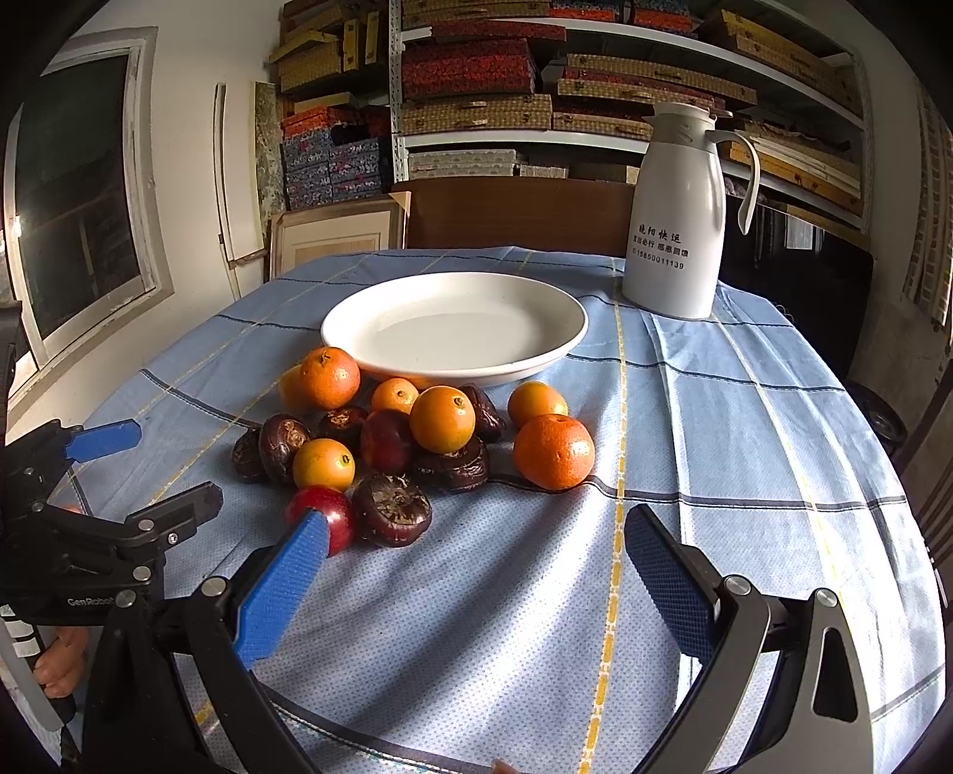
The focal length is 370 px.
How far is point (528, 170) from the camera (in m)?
1.086
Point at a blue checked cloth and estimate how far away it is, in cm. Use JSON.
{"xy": [514, 635], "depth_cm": 13.8}
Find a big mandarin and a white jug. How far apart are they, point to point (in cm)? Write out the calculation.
Big mandarin: at (554, 452), depth: about 19.4 cm
White jug: at (676, 229), depth: about 36.8 cm
Difference across the image: about 31.8 cm
Depth difference = 36.8 - 19.4 = 17.4 cm
Total distance = sqrt(difference across the image^2 + depth difference^2) = sqrt(31.8^2 + 17.4^2) = 36.2 cm
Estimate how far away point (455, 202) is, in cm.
115.6
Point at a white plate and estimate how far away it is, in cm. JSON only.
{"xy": [481, 328], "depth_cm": 37.2}
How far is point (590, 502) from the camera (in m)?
0.194
